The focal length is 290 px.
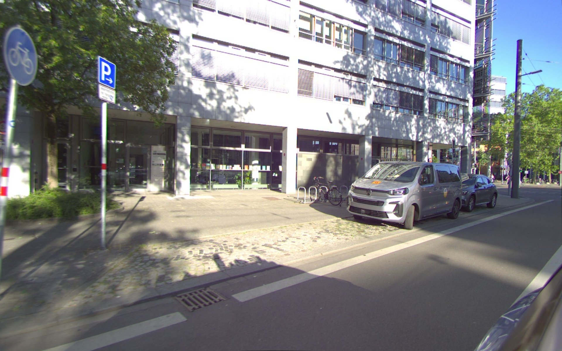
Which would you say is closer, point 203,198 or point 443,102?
point 203,198

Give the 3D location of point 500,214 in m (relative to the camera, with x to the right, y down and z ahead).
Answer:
(8.45, 1.53, 11.01)

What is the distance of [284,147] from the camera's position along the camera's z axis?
55.0 feet

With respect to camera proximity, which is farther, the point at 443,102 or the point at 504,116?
the point at 504,116

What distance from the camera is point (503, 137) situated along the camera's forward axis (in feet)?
210

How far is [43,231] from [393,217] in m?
8.18

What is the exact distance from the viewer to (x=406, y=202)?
765 cm

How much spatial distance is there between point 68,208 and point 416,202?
9286 millimetres

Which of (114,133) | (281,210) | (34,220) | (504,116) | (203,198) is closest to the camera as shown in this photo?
(34,220)

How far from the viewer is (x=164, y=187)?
1585 centimetres

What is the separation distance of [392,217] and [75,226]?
769 cm

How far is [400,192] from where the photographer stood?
26.3 ft

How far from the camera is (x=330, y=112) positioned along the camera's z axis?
702 inches

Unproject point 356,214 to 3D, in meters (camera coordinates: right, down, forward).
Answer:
(2.46, 1.27, 9.08)

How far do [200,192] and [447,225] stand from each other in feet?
36.8

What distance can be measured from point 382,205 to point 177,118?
33.0ft

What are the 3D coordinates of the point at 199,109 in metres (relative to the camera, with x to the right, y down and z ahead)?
(-3.76, -2.91, 14.12)

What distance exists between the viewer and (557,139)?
197ft

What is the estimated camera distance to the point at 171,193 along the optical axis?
1420 centimetres

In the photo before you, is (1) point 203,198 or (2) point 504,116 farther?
(2) point 504,116

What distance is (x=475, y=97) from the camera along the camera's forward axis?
25710 millimetres

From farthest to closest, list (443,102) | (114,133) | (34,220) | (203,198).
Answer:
(443,102)
(114,133)
(203,198)
(34,220)

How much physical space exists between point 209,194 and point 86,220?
737 centimetres
